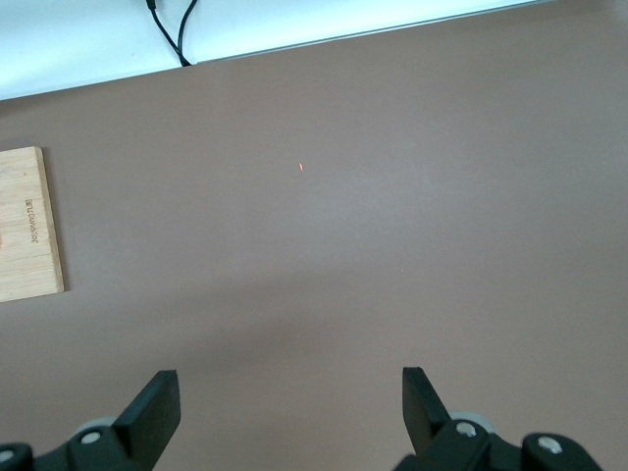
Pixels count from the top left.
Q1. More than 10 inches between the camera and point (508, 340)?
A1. Yes.

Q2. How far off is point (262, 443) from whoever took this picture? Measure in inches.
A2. 24.0 inches.

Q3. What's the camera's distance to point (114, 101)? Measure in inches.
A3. 24.3 inches.

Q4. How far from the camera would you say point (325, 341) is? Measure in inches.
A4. 24.0 inches.

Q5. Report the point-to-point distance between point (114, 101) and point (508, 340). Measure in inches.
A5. 29.4 inches.

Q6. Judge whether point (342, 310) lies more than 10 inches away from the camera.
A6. Yes.

